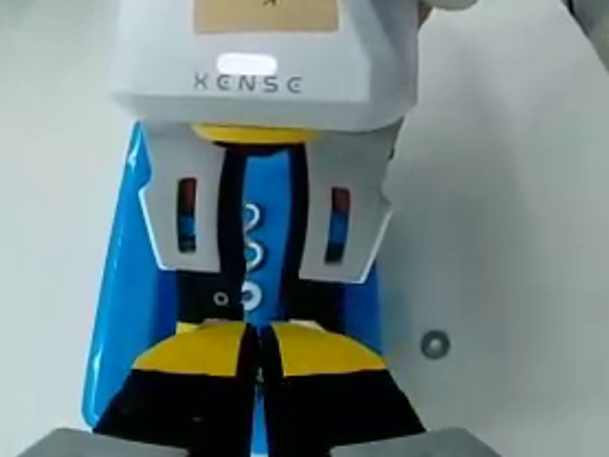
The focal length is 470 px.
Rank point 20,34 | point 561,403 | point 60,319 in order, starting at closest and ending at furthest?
point 561,403
point 60,319
point 20,34

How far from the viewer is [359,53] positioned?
7.6cm

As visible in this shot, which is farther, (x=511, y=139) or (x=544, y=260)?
(x=511, y=139)

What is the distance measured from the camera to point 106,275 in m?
0.199

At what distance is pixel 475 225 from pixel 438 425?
0.115 metres

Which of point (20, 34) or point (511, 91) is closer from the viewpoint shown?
point (511, 91)

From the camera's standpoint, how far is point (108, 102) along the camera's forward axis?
311 mm

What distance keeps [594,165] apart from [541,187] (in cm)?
4.9

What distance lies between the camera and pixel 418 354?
0.761ft

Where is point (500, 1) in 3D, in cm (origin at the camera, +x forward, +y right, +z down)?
(34.0, 17.5, -18.4)

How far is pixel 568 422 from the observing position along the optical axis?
0.208 meters

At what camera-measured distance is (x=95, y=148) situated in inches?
11.54

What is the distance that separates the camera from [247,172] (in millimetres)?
278

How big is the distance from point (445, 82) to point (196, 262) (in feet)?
0.751

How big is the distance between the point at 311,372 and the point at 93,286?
20.2 centimetres

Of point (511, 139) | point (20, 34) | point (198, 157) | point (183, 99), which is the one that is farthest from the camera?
point (20, 34)

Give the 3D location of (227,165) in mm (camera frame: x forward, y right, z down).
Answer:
(151, -25, -20)

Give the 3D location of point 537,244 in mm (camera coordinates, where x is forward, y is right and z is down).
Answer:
(252, 137, 16)

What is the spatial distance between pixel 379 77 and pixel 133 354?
0.190m

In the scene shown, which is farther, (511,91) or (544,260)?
(511,91)

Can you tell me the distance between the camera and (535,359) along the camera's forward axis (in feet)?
0.738

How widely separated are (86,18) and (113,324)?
0.301 metres

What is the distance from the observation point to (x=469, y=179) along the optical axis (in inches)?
10.73
